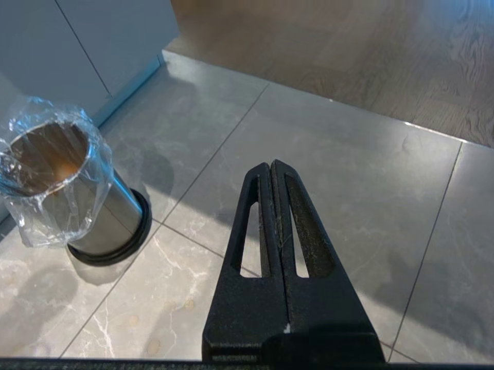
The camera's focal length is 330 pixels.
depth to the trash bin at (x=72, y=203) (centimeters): 59
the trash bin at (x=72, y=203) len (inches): 15
